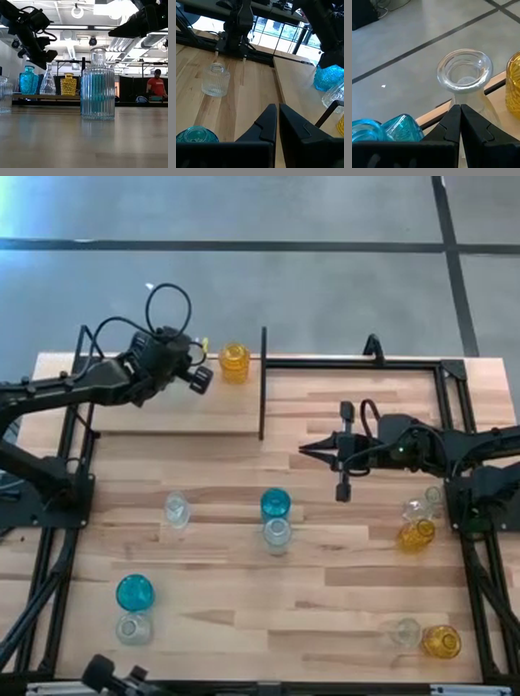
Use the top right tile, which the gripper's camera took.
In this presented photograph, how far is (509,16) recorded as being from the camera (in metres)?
1.68

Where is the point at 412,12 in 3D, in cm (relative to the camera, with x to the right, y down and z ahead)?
(-35.9, -107.4, 231.7)

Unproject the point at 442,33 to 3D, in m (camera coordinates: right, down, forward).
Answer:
(0.079, -0.612, 1.832)

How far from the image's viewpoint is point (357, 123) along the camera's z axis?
0.357 feet

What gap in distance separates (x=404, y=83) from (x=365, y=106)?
1.397 ft

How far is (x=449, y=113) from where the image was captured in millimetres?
86

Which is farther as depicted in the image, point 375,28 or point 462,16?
point 375,28

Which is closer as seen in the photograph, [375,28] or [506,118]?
[506,118]

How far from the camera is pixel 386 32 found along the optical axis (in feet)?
7.15

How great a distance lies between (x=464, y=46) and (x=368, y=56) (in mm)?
1198

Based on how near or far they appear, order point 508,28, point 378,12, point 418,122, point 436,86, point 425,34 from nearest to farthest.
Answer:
point 418,122 → point 436,86 → point 508,28 → point 425,34 → point 378,12

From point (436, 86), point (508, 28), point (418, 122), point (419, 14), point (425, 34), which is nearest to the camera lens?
point (418, 122)

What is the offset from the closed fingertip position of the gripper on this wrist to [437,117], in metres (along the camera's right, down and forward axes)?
(-0.016, 0.036, 0.150)

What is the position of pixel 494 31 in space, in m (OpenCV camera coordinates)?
(0.643, -0.567, 1.601)

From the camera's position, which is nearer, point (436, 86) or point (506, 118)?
point (506, 118)

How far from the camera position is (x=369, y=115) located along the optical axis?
1.43 metres

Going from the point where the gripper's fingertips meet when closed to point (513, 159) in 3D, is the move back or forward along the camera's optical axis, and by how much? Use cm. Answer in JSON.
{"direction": "back", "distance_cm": 7.1}

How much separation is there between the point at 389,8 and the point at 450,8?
1.10m

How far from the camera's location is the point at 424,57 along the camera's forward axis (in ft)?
5.46

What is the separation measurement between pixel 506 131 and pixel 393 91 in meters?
1.41

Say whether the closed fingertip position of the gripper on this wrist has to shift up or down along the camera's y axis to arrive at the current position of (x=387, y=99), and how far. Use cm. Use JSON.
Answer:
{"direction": "down", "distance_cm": 12.9}

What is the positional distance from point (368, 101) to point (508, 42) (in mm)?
1499

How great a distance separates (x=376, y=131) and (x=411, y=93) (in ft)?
4.39

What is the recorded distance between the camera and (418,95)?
1.40 m

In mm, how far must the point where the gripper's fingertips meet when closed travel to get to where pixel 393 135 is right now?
59

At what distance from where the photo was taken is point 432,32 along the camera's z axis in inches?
74.36

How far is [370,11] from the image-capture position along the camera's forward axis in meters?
2.40
